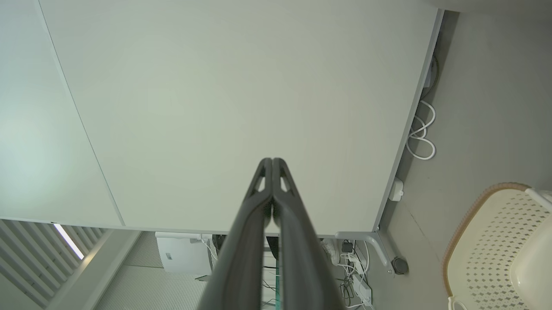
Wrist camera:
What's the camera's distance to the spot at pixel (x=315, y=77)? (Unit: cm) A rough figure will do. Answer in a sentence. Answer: From the viewpoint of this photo, the spot at pixel (x=315, y=77) is 65 cm away.
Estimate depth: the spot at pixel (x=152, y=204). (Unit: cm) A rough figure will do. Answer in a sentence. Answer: The spot at pixel (x=152, y=204) sits 92 cm from the camera.
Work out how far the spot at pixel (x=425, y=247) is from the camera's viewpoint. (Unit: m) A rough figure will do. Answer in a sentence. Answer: The spot at pixel (x=425, y=247) is at a depth of 0.71 m.
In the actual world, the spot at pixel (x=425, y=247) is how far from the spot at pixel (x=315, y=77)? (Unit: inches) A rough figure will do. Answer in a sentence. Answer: As the crow flies, the spot at pixel (x=425, y=247) to the spot at pixel (x=315, y=77) is 27 in.
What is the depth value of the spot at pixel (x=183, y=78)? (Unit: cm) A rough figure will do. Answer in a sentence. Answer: Along the camera's viewing axis, the spot at pixel (x=183, y=78) is 66 cm out.
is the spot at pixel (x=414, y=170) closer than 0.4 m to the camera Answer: no
